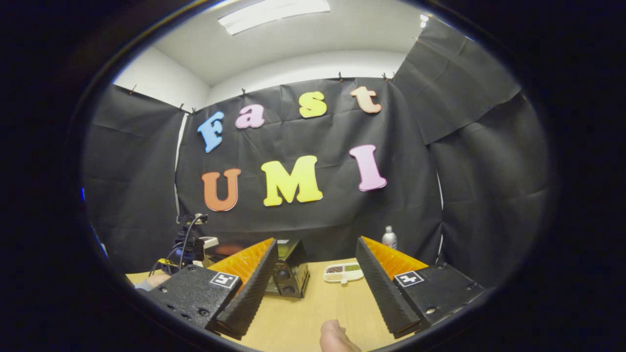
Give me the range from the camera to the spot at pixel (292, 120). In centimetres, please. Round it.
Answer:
98 centimetres
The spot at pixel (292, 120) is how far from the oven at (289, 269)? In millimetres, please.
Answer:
965 millimetres
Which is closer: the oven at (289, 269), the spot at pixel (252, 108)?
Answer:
the oven at (289, 269)
